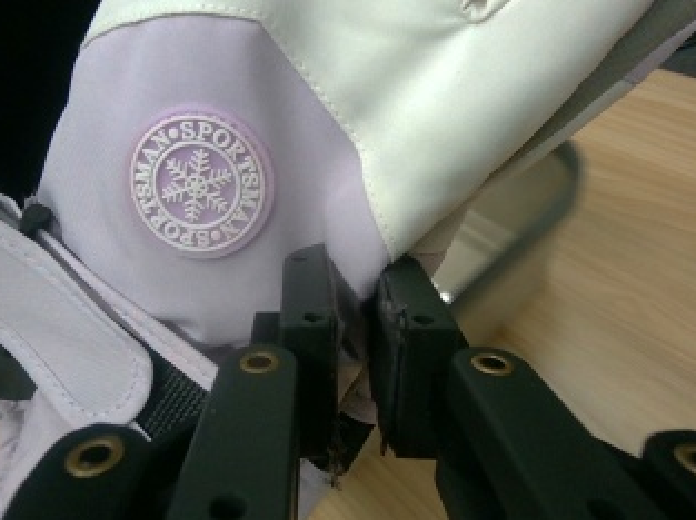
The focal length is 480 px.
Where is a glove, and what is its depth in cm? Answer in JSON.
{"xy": [279, 127], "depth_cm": 9.4}
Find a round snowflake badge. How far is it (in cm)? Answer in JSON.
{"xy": [201, 183], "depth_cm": 9.5}
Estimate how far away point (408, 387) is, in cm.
7.8
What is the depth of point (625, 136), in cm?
33.7
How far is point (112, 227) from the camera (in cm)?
10.1
